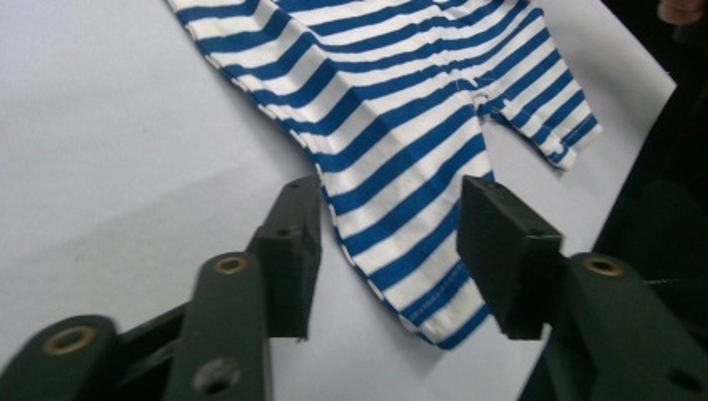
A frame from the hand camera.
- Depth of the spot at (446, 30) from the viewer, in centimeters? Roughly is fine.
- around 26 centimeters
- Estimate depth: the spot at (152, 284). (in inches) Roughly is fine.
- around 5 inches
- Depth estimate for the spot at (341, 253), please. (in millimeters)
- around 158 millimeters
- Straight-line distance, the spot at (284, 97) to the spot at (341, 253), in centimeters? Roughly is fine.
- around 8 centimeters
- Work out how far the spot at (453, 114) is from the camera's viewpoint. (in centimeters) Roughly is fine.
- around 22 centimeters
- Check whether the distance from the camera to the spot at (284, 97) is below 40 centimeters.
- yep
